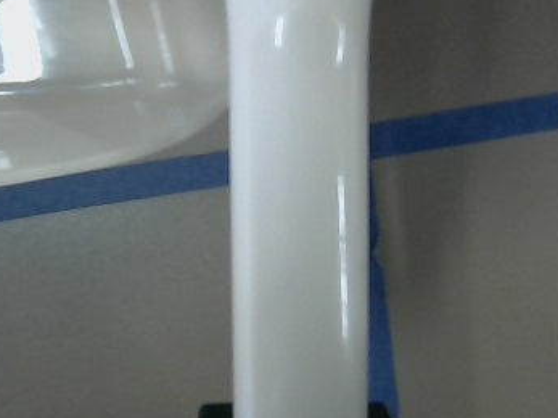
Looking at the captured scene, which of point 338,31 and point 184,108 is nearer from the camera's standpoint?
point 338,31

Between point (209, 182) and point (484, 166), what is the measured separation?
2.85 inches

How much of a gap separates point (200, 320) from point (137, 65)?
76 millimetres

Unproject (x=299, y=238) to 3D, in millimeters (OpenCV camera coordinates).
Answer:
(3, 5, 119)

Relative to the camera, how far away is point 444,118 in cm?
19.1

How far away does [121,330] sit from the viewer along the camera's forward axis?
21.3 centimetres

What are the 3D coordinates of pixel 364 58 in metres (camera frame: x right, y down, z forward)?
(0.014, -0.024, 0.118)

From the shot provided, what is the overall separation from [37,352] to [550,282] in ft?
0.485

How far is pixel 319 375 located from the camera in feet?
0.401

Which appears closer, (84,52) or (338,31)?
(338,31)

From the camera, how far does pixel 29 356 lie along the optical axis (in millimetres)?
216

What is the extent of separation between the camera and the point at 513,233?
8.11 inches

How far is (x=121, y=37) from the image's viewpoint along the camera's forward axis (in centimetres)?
17.8

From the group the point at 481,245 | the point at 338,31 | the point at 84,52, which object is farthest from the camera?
the point at 481,245

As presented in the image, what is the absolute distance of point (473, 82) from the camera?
188mm

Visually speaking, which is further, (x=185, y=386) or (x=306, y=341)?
(x=185, y=386)

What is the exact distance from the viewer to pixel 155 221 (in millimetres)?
200

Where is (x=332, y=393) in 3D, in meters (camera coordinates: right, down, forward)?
(0.009, 0.030, 0.123)

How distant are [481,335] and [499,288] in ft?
0.052

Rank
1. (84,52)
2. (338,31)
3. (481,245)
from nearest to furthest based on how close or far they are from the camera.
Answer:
1. (338,31)
2. (84,52)
3. (481,245)

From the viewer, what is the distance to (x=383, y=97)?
188 millimetres
